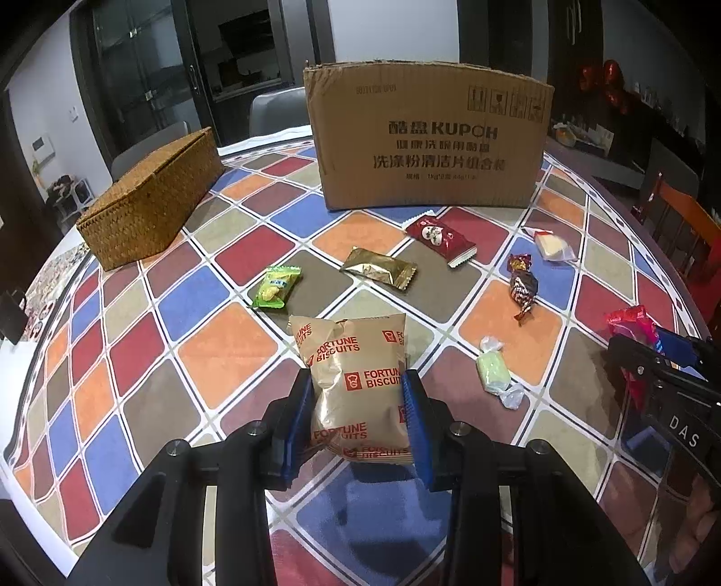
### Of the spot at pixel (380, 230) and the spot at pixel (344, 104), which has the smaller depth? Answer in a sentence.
The nearer to the camera, of the spot at pixel (380, 230) and the spot at pixel (344, 104), is the spot at pixel (344, 104).

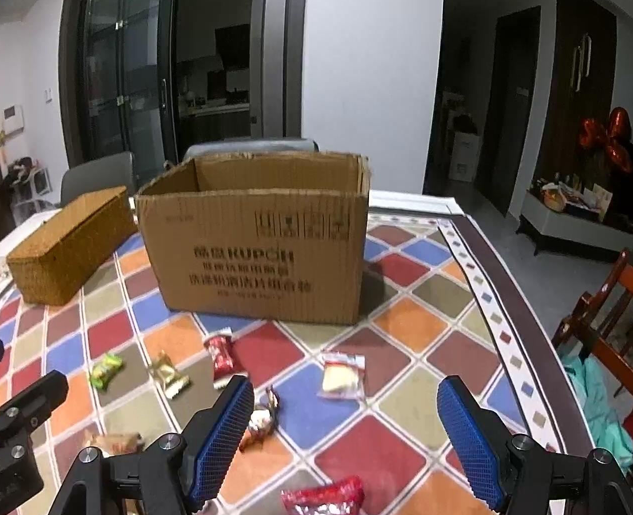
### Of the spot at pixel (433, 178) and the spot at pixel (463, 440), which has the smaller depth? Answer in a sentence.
The nearer to the camera, of the spot at pixel (433, 178) and the spot at pixel (463, 440), is the spot at pixel (463, 440).

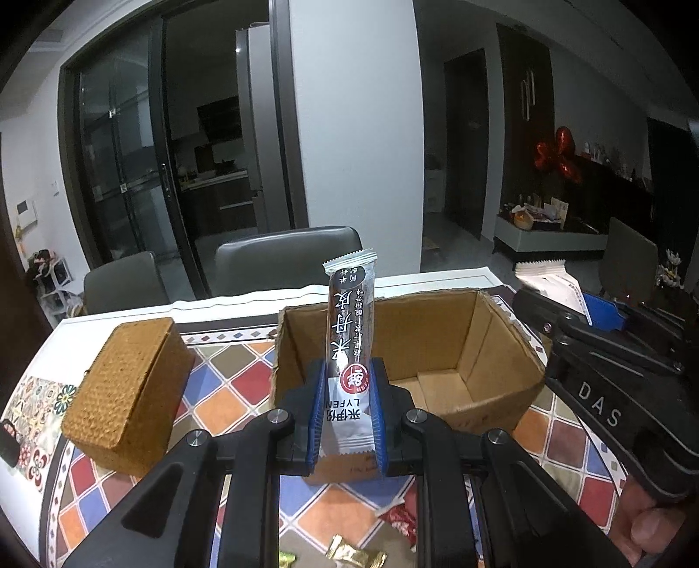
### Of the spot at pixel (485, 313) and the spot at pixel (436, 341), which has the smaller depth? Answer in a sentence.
The nearer to the camera, of the spot at pixel (485, 313) and the spot at pixel (436, 341), is the spot at pixel (485, 313).

